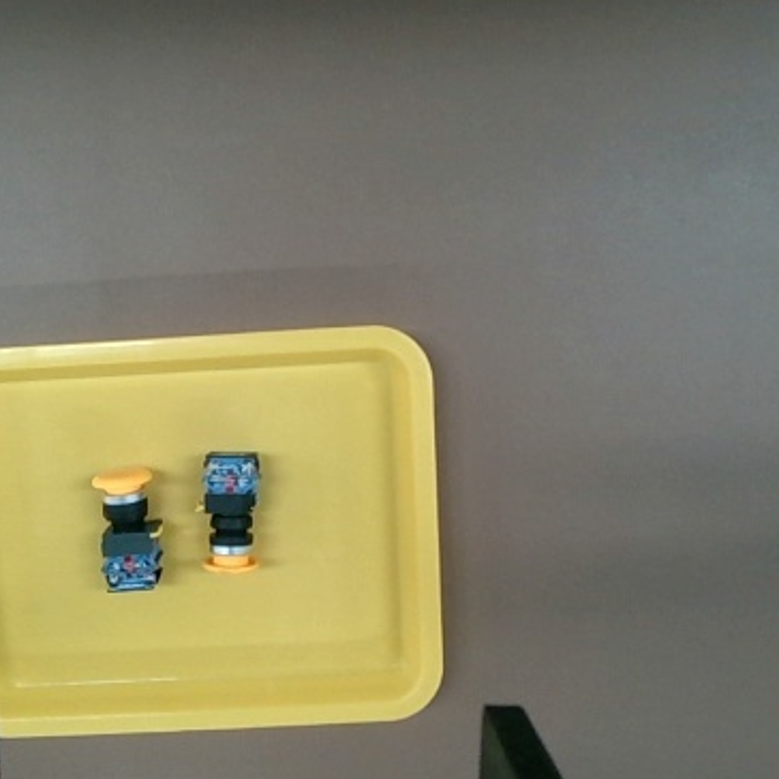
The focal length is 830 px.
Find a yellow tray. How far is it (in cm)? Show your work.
Position in the image: (319, 636)
Edges: (172, 338), (191, 727)
Span in the image = √((191 - 172)² + (727 - 338)²) = 389 px
Physical span ≈ 26.6 cm
Depth = focal length · physical span / span in the image = 830 · 26.6 / 389 = 56.8 cm
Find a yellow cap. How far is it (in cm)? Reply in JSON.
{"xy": [118, 480], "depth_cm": 53.8}
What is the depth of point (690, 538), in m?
0.565
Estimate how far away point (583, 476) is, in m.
0.562
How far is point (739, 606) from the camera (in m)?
0.570
